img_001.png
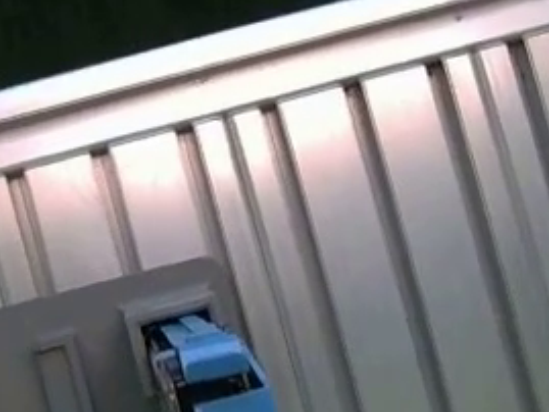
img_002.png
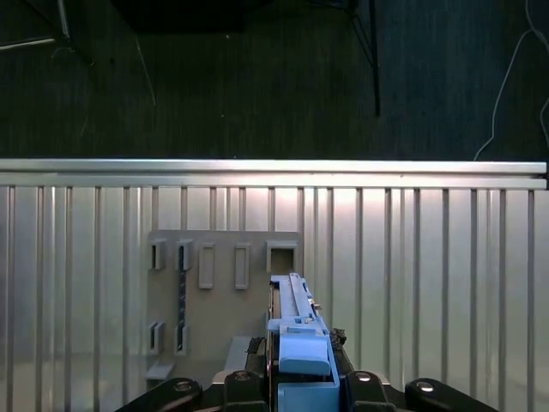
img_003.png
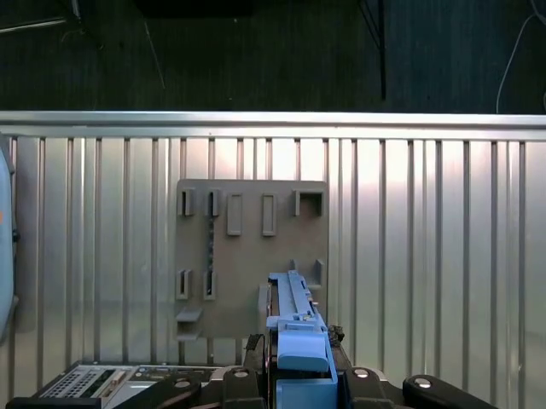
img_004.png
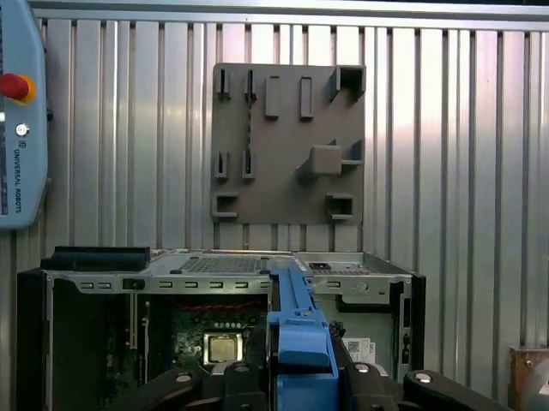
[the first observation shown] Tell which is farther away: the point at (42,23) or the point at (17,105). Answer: the point at (42,23)
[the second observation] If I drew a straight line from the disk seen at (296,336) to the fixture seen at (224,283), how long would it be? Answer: about 13.1 inches
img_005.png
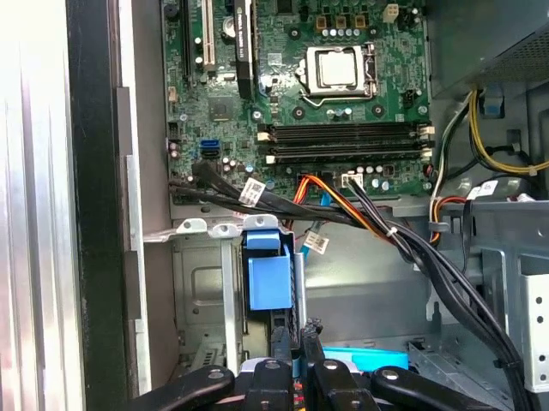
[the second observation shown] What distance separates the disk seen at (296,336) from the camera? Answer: about 5.0 inches
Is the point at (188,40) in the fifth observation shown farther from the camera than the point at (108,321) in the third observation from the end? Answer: no
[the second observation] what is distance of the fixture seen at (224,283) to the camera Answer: about 17.6 inches
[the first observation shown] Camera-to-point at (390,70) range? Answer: about 15.2 inches
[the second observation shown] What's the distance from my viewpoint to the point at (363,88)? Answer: about 50.1 inches
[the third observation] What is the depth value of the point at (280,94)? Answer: about 50.5 inches
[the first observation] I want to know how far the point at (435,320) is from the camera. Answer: about 15.1 inches
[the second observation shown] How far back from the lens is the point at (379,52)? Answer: about 50.2 inches
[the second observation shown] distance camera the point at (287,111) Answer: about 50.1 inches
